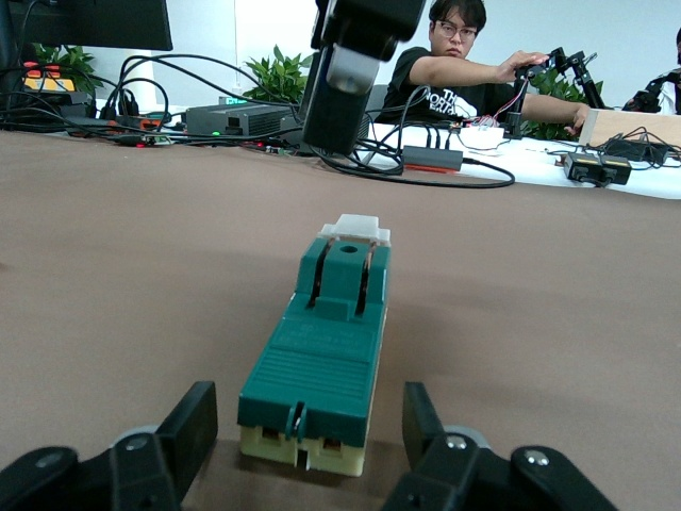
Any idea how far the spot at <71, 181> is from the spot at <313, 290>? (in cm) 40.1 cm
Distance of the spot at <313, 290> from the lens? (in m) 0.198 m
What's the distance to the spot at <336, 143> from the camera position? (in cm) 22.8 cm
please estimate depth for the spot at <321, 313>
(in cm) 18.0 cm
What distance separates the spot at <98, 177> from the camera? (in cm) 47.7 cm
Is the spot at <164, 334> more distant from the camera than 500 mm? no
